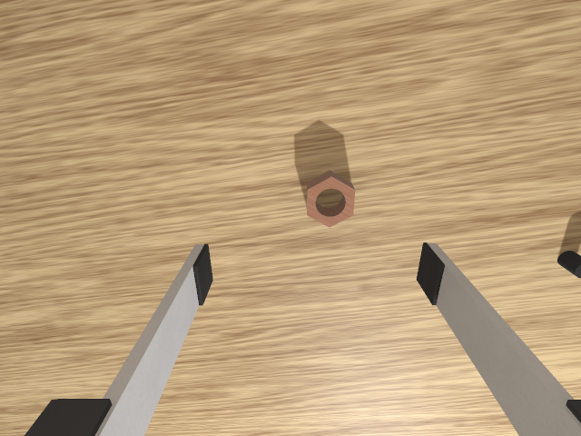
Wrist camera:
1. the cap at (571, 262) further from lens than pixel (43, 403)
No.
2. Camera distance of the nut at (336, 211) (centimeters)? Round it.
26 centimetres.
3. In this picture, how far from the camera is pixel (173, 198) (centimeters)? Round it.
28 centimetres.
